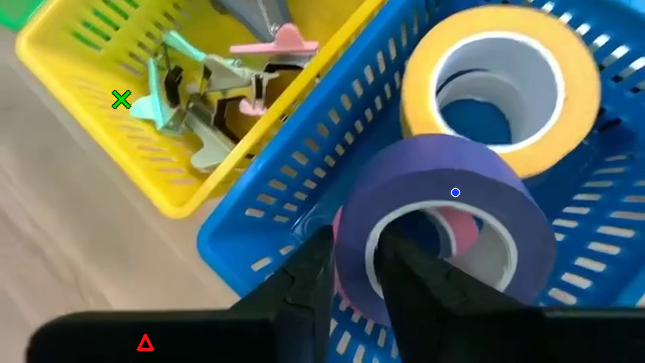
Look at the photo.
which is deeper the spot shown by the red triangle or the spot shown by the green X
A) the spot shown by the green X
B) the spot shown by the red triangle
A
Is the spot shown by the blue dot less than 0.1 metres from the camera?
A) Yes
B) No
A
